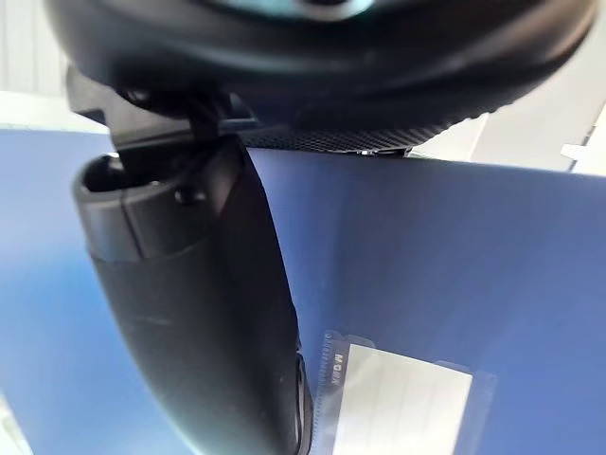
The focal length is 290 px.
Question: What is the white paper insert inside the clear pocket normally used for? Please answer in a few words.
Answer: Identifying the contents

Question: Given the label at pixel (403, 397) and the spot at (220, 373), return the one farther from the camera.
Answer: the label at pixel (403, 397)

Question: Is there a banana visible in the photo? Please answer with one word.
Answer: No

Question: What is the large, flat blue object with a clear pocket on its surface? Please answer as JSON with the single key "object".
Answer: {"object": "file folder"}

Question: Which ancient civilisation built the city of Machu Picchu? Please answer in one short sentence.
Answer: Machu Picchu was built by the Inca civilisation.

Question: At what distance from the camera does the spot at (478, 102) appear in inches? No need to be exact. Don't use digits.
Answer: two inches

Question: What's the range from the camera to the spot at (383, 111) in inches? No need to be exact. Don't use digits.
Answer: two inches

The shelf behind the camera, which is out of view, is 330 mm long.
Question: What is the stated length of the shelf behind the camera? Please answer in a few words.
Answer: 330 mm

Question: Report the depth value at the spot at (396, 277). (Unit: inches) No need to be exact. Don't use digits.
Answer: five inches

